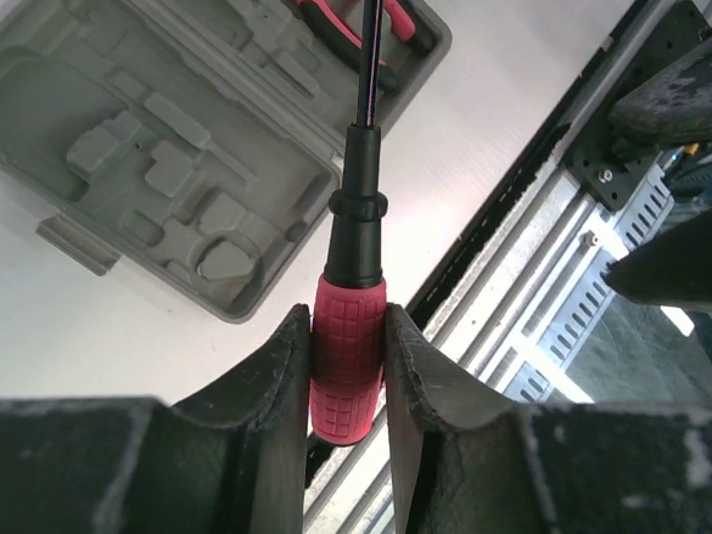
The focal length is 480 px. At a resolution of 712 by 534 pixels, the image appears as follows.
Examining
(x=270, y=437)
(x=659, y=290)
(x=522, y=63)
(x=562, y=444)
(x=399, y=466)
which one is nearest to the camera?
(x=562, y=444)

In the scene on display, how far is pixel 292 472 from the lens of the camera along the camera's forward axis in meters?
0.092

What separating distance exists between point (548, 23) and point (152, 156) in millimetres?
325

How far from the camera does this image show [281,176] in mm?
311

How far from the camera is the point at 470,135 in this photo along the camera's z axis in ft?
1.187

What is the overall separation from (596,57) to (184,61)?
1.101ft

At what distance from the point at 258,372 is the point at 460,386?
0.124 ft

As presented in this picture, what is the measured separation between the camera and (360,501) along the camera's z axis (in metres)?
0.348

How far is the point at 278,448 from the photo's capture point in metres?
0.075

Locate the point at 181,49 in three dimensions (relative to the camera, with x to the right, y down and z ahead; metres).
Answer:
(-0.103, -0.129, 0.276)

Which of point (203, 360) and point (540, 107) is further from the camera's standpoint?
point (540, 107)

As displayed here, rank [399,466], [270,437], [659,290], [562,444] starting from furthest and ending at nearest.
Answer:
[659,290]
[399,466]
[270,437]
[562,444]

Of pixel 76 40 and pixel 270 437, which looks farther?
pixel 76 40

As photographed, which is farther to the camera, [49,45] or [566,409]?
[49,45]

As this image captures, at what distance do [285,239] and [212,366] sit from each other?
96 millimetres

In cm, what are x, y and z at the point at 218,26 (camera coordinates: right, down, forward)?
(-8.5, -14.9, 28.8)

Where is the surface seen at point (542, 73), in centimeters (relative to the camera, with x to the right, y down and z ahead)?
(15.2, -15.8, 38.0)

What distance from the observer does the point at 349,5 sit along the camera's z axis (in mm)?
311

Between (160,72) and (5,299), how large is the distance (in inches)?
6.33

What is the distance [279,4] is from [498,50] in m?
0.175

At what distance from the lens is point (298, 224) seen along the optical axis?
1.008 ft

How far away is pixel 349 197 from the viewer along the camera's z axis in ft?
0.401

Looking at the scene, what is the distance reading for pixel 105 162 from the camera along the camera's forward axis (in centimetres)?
26.8
